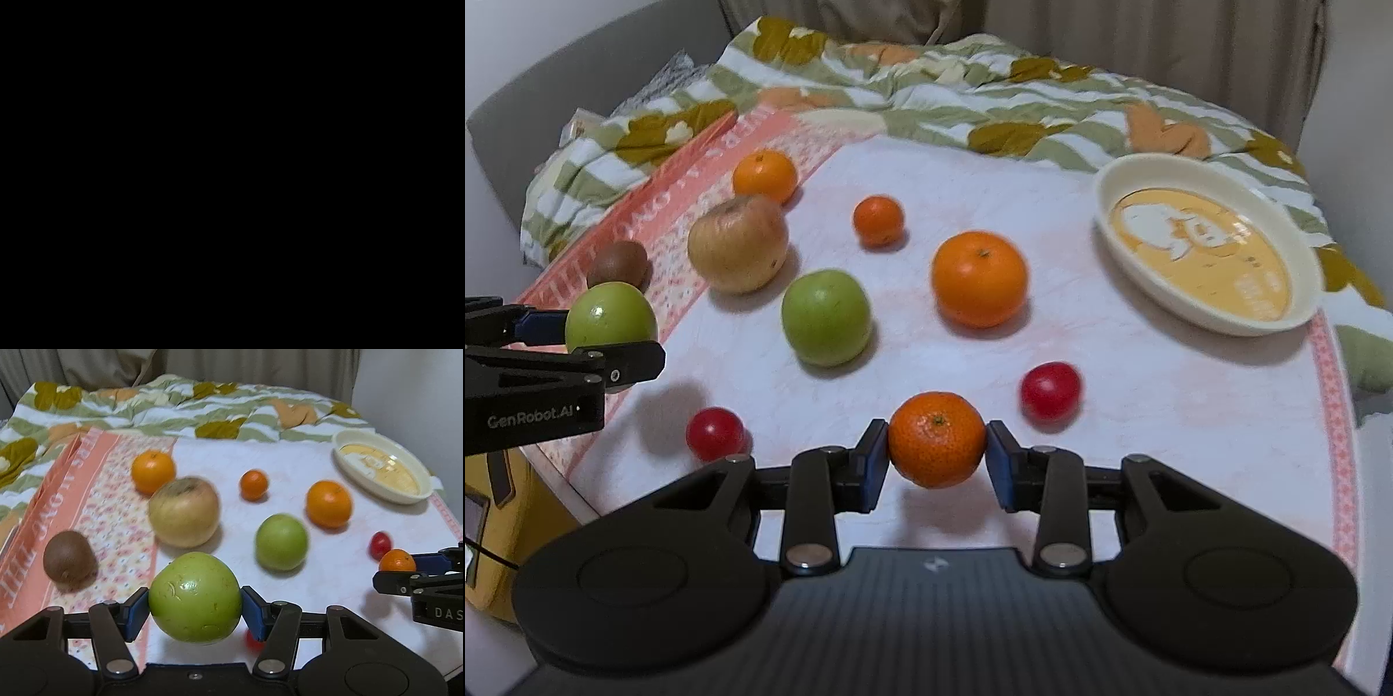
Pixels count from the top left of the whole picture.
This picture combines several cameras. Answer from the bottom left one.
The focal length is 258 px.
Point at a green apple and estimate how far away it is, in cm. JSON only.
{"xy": [195, 597], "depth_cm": 12.5}
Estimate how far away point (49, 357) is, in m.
1.037
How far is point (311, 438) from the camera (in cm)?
81.0
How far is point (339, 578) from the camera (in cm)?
23.3
